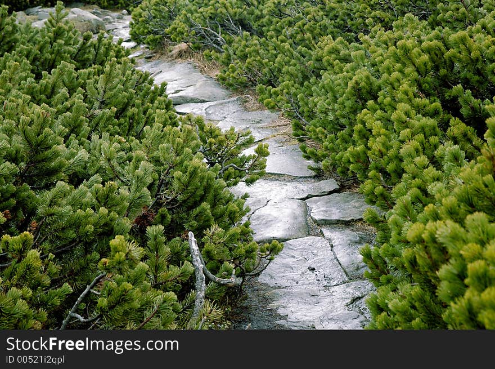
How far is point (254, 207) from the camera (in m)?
4.361
